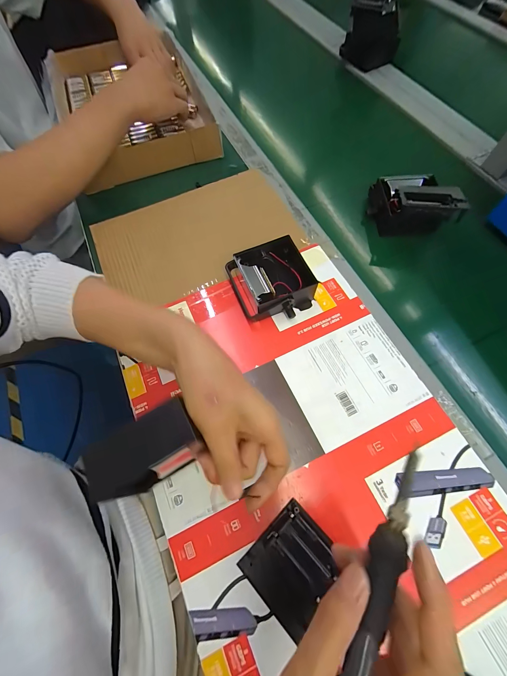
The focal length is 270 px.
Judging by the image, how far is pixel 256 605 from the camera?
0.793 feet

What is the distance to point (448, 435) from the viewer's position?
0.290 m

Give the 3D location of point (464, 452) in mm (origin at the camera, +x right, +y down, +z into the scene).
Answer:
(219, 119, 282)

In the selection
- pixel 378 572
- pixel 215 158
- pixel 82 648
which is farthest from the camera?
pixel 215 158

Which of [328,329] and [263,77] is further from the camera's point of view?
[263,77]

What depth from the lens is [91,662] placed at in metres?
0.186

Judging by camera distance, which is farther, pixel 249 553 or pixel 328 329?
pixel 328 329

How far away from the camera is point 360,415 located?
0.302 meters

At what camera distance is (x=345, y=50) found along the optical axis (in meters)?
0.623

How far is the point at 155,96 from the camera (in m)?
0.438

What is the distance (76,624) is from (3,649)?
46 millimetres

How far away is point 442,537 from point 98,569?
309 mm

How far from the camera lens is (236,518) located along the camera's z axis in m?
0.269

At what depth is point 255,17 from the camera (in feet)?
3.032

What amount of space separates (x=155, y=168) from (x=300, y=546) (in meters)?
0.577

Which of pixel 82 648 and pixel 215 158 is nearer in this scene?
pixel 82 648

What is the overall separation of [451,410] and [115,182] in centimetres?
59.7

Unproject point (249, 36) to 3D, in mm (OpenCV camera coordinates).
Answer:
(-14, -1125, 1012)

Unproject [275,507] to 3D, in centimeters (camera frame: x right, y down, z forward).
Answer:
(2.2, 16.9, 27.0)

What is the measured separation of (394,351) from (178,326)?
260mm

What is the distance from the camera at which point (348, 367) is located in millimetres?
326

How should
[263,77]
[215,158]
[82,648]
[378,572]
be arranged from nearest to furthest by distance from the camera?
[378,572] < [82,648] < [215,158] < [263,77]

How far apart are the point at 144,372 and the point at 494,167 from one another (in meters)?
0.628
